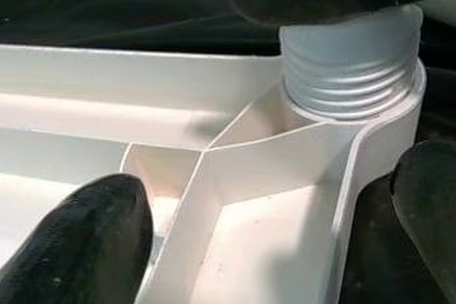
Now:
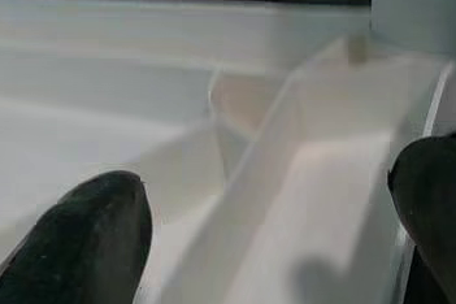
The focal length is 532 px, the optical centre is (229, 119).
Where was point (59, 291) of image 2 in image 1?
on the gripper
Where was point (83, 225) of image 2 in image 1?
on the gripper
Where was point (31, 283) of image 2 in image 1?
on the gripper
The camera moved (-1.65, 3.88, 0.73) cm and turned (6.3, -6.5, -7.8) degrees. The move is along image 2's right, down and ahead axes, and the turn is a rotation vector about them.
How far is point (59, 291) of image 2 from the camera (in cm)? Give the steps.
In image 1: it moves with the camera, so can't triangulate
Estimated depth ≈ 6.3 cm
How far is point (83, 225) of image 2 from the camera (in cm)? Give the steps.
In image 1: it moves with the camera, so can't triangulate
Estimated depth ≈ 7.5 cm
